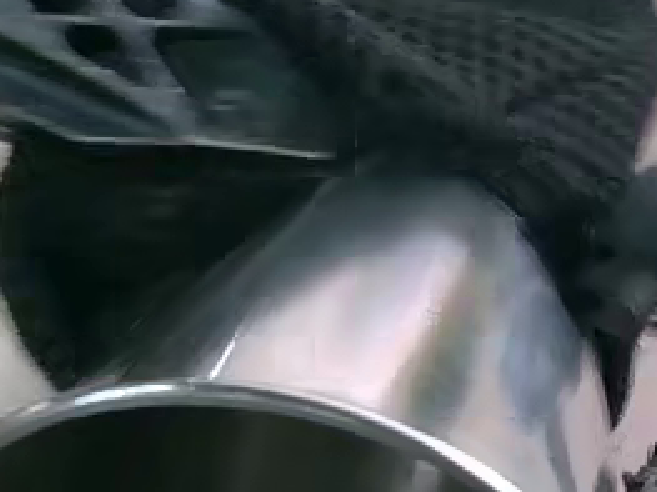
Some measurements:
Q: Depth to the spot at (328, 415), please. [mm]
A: 64mm.
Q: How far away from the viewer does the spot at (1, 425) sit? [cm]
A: 6.7cm.
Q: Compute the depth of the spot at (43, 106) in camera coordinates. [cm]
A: 10.5cm.
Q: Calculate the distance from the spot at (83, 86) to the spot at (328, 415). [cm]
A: 4.8cm.
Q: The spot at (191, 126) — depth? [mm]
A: 102mm.
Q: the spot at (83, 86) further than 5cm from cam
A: Yes.
